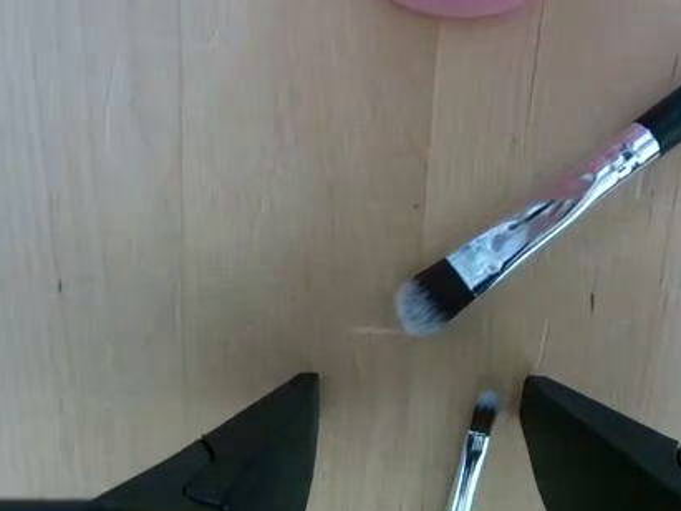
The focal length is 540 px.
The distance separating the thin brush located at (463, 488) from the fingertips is 2cm.
